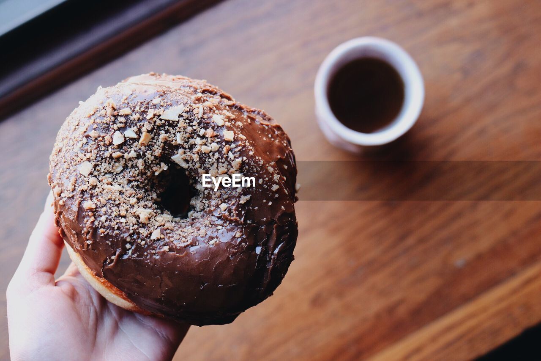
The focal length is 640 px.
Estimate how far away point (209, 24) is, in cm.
38.2
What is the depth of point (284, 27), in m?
0.383
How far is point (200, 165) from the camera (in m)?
0.274
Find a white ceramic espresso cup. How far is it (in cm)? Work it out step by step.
Location: (392, 60)
Edges: (335, 144), (398, 46)
Apparent size = √((398 − 335)² + (144 − 46)²) = 117 px
True size ≈ 6.3 cm
Distance = focal length × true size / apparent size = 640 × 6.3 / 117 = 34.5 cm
